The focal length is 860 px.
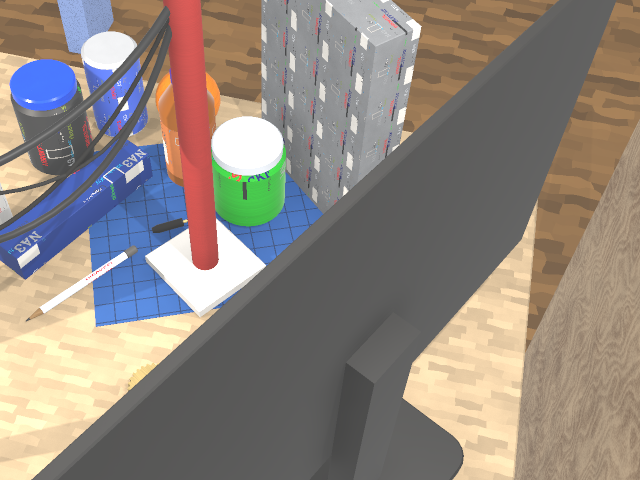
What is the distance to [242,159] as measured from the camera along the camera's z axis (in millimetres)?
938

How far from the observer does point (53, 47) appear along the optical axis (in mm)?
2399

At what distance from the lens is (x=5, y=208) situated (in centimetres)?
95.2

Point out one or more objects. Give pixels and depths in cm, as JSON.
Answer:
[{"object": "box", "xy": [336, 87], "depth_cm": 86.6}, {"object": "plug", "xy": [169, 225], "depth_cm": 99.9}]

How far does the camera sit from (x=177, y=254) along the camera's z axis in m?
0.968

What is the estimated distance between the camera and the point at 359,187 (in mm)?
450

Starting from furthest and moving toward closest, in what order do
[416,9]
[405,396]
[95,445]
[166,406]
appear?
[416,9] > [405,396] > [166,406] > [95,445]

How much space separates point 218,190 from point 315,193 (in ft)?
0.392

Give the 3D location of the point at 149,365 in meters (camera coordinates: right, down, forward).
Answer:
(-0.174, 0.128, 0.875)

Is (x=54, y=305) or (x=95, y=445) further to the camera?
(x=54, y=305)

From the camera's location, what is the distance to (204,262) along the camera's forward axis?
3.100ft

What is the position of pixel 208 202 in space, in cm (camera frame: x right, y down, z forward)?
(-11.3, -3.8, 86.8)

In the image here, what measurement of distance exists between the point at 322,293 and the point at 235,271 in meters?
0.487

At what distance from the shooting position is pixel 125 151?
1022mm

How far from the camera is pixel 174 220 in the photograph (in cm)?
100.3

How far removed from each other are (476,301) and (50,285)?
47.6cm

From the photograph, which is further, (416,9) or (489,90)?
(416,9)

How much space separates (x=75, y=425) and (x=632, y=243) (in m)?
0.627
